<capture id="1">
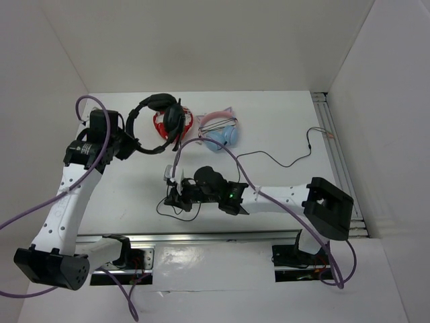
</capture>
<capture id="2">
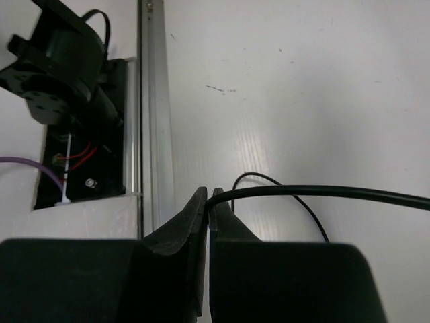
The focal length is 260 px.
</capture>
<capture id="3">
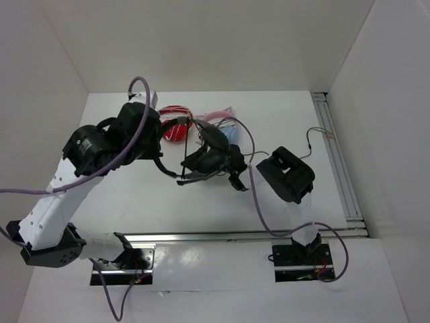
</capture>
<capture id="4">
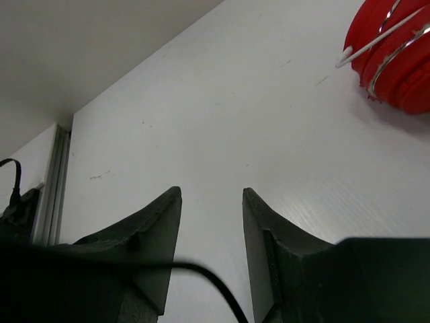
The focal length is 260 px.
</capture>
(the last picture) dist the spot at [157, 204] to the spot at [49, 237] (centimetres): 33.7
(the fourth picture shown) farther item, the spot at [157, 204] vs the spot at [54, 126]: spot at [54, 126]
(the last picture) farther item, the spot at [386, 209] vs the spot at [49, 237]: spot at [49, 237]
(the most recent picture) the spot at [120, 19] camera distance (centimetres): 50.3
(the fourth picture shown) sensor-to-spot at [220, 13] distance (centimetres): 51.7
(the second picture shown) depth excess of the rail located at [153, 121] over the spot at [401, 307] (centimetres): 10.0
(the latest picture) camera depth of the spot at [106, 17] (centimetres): 49.3
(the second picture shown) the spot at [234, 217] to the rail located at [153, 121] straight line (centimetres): 27.0
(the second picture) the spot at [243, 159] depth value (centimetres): 31.2
